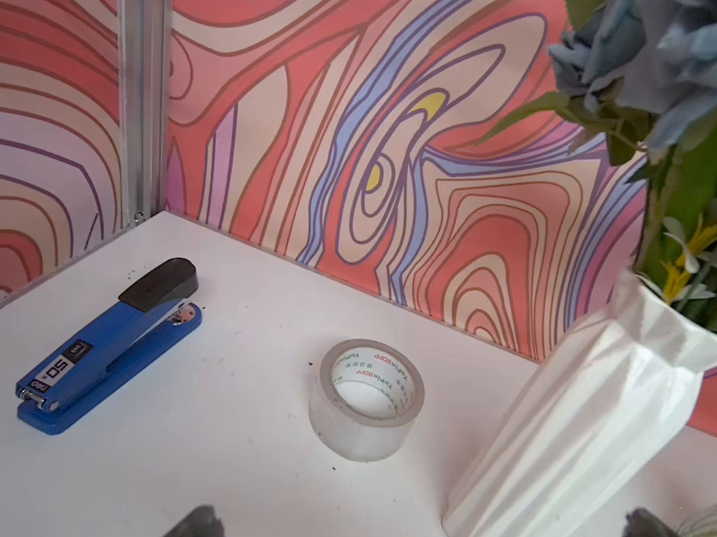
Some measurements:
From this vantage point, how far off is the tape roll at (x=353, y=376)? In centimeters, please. Approximately 40.5 centimeters.
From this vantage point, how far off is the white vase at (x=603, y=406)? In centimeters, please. Approximately 20.5 centimeters.
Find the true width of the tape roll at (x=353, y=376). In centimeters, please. Approximately 8.8 centimeters.
